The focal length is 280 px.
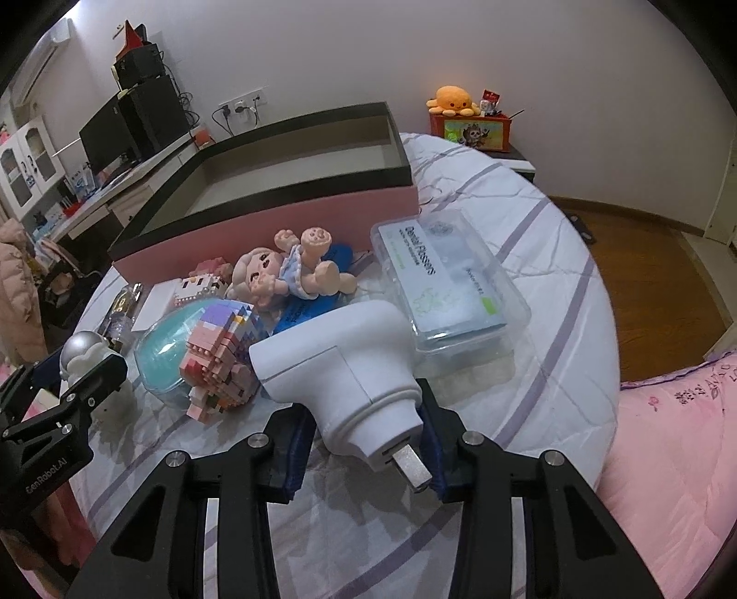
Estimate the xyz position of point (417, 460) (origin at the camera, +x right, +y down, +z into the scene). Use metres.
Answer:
(0.017, 0.044, 0.077)

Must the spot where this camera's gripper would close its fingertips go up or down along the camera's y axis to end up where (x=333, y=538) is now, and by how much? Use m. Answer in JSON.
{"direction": "down", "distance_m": 0.055}

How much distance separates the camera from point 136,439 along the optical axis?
4.99 inches

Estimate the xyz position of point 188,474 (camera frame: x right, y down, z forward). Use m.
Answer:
(-0.049, 0.045, 0.060)

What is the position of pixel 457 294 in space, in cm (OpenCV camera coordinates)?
(4.1, -0.9, 11.8)

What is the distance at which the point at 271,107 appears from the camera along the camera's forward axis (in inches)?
39.67

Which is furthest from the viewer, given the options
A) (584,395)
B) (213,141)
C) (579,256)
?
(213,141)

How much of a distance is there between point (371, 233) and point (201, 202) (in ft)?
0.910

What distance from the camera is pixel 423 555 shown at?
0.080m

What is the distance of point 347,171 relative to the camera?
0.901 ft

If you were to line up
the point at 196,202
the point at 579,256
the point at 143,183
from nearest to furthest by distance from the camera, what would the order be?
the point at 579,256 < the point at 196,202 < the point at 143,183

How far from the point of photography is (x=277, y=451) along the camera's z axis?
7.5 centimetres

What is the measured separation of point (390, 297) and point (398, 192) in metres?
0.063

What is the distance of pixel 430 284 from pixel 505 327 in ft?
0.125

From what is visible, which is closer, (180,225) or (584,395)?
(584,395)

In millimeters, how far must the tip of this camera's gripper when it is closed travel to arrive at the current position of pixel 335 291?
55

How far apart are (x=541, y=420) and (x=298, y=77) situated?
1394 mm

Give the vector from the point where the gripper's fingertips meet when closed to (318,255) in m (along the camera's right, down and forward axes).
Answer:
(-0.025, -0.069, 0.018)

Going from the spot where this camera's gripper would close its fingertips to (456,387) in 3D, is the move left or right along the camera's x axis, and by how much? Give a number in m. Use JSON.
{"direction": "right", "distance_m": 0.042}

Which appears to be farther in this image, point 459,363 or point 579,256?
point 579,256

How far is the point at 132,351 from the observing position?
0.568 ft

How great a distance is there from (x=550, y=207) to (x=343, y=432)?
243mm

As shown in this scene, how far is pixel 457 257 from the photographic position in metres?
0.131

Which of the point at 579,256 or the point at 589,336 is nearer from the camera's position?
the point at 589,336

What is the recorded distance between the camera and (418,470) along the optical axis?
7.5cm

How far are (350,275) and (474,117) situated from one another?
109.2 centimetres

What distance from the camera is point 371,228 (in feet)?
0.580
